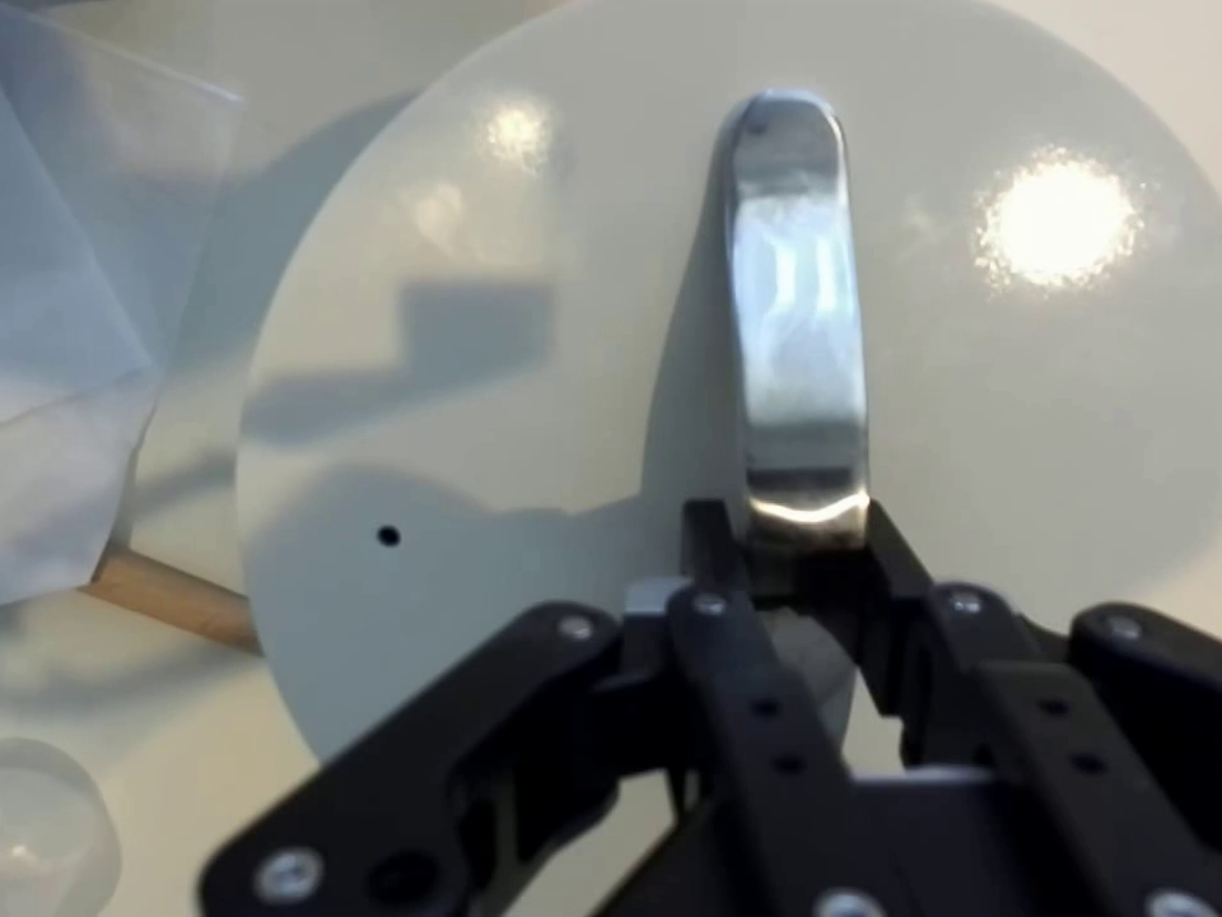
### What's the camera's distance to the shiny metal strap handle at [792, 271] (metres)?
0.158 metres or so.

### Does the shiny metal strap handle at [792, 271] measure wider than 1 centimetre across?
yes

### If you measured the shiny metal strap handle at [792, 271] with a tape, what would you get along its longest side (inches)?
I'd put the shiny metal strap handle at [792, 271] at 3.2 inches.

